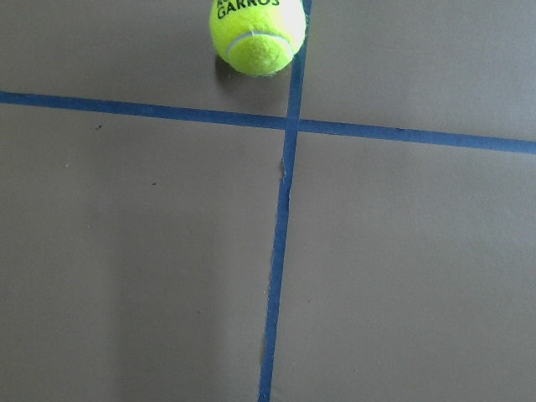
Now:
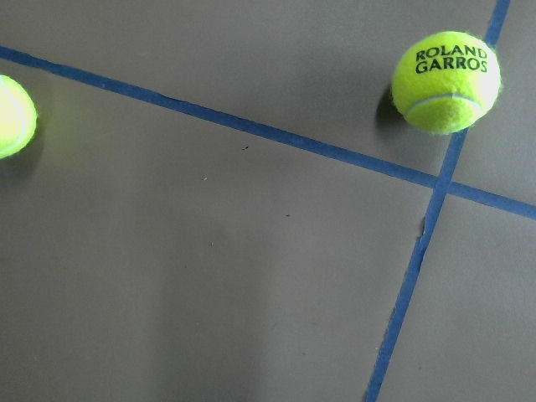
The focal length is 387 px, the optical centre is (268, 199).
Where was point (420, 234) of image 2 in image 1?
[281, 176]
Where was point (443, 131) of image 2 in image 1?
[266, 71]
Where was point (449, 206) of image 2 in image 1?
[302, 143]
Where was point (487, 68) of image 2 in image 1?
[280, 1]
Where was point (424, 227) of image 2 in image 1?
[284, 168]
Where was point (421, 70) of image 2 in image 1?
[221, 15]
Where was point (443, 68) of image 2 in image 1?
[237, 9]
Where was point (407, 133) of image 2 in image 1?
[247, 83]
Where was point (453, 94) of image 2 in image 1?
[252, 31]
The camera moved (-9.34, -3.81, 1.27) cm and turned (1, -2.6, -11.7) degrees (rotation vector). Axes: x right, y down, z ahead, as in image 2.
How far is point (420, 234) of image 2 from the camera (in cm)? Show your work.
Same point in image 1: (281, 176)
Lens distortion: small
With the camera's turn undone = (281, 176) rotated by (-1, 2.6, 11.7) degrees = (302, 188)
Disparity in x = 302 - 420 = -118 px
Pixels from centre = 302 - 268 = 34 px
Depth = (focal length * move right - pixels from centre * move ahead) / disparity = (387 * (-9.34) - 34 * 1.27) / (-118) = (-3614.58 - 43.18) / (-118) = -3657.76 / (-118) = 31.0 cm
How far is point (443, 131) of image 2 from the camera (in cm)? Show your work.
Same point in image 1: (266, 71)
Lens distortion: small
With the camera's turn undone = (266, 71) rotated by (-1, 2.6, 11.7) degrees = (309, 82)
Disparity in x = 309 - 443 = -134 px
Pixels from centre = 309 - 268 = 41 px
Depth = (focal length * move right - pixels from centre * move ahead) / disparity = (387 * (-9.34) - 41 * 1.27) / (-134) = (-3614.58 - 52.07) / (-134) = -3666.65 / (-134) = 27.4 cm
